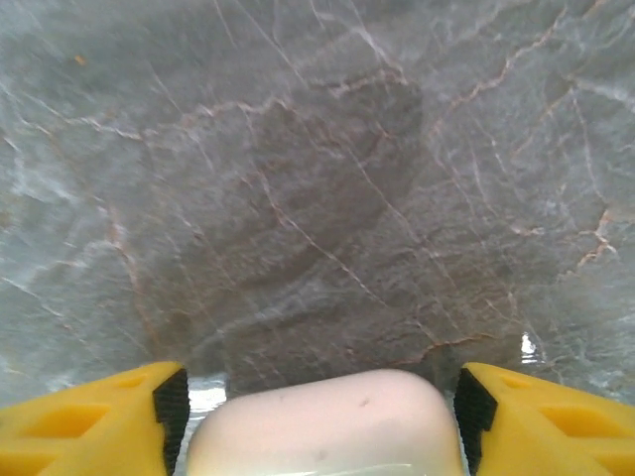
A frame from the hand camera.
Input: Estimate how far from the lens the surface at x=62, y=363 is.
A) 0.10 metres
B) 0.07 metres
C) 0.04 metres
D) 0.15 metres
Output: A
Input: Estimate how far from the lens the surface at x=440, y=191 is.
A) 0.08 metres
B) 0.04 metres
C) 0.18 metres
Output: A
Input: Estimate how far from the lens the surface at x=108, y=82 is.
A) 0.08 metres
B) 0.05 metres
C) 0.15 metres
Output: A
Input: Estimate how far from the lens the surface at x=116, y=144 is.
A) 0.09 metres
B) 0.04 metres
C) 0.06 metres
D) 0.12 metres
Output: A
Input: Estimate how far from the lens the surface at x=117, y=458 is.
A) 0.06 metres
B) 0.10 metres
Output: A
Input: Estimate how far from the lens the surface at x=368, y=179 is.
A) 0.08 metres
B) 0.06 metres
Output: A
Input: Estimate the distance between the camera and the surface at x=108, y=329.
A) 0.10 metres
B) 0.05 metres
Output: A
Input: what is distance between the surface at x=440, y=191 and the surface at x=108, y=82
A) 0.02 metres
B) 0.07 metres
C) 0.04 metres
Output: B
